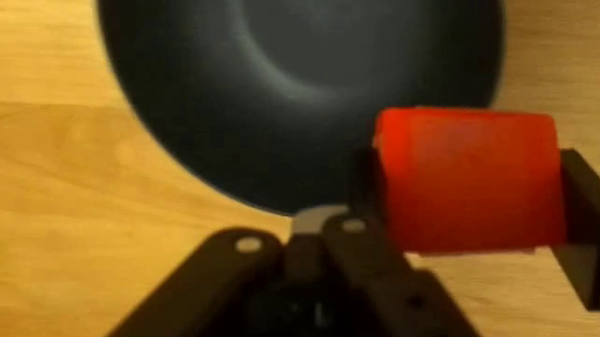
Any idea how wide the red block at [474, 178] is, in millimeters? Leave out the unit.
42
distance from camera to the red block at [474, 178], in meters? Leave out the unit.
0.15
